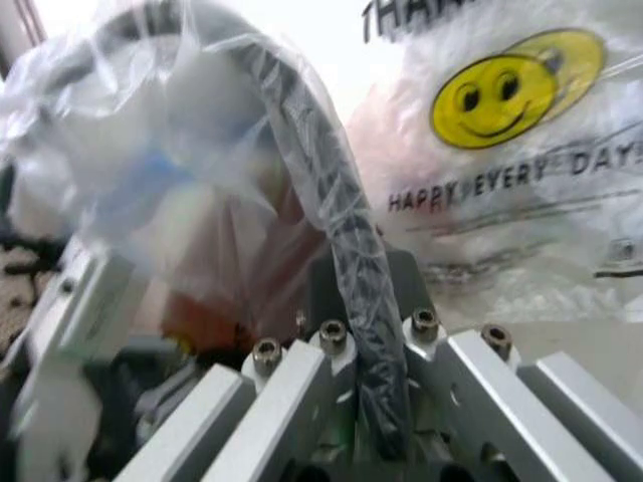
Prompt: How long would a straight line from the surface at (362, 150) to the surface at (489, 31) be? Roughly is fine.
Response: Around 140 mm.

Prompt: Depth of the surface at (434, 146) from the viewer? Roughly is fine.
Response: Around 312 mm.

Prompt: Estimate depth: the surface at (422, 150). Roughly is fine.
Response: Around 317 mm.

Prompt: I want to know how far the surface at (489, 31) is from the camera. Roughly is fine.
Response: Around 287 mm.

